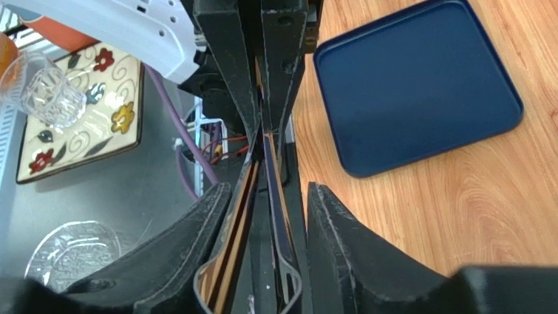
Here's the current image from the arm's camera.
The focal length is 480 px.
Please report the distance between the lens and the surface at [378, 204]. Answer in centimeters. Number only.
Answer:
48.3
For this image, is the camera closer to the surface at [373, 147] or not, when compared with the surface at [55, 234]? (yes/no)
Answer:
yes
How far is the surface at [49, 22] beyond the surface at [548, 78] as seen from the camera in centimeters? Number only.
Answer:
21.8
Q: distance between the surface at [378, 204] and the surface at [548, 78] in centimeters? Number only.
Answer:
20.8
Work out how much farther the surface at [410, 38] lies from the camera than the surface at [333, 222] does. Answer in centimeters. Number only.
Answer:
44.2
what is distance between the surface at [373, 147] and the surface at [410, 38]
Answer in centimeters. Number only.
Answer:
14.3
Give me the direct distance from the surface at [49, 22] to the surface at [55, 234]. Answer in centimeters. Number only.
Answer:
31.1
